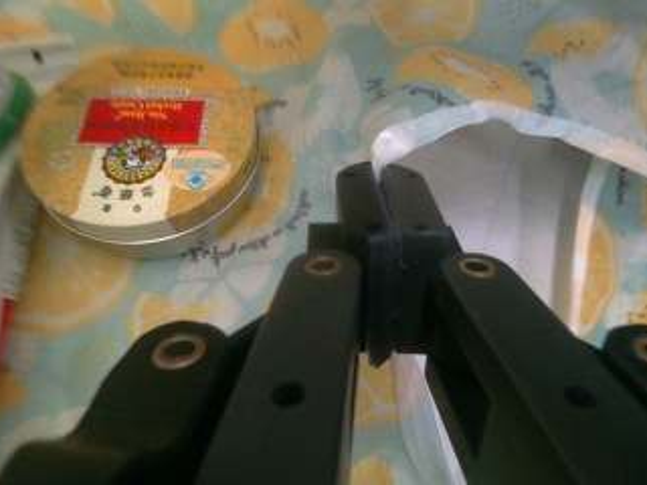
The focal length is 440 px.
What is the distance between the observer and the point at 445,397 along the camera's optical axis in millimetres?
82

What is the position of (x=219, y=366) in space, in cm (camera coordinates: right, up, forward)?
(-1.4, -1.7, 6.2)

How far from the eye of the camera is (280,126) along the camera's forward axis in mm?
173

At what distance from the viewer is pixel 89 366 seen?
13.4cm

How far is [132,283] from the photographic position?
14.3 cm

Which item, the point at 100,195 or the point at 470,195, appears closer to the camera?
the point at 100,195

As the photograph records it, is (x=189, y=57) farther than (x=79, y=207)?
Yes

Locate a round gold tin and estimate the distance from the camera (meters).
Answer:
(140,152), 0.136 meters

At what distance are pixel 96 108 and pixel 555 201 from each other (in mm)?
170

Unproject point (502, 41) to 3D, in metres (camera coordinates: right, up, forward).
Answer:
(0.081, 0.090, 0.192)

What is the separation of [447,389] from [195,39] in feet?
0.55

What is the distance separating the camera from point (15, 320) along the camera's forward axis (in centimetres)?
13.6

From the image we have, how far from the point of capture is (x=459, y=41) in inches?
7.63

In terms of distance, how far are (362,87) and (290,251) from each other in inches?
3.04

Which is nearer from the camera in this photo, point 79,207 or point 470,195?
point 79,207

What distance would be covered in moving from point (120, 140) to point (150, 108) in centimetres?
1.5

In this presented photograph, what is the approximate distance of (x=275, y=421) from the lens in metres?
0.05

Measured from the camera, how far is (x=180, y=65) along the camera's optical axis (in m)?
0.15
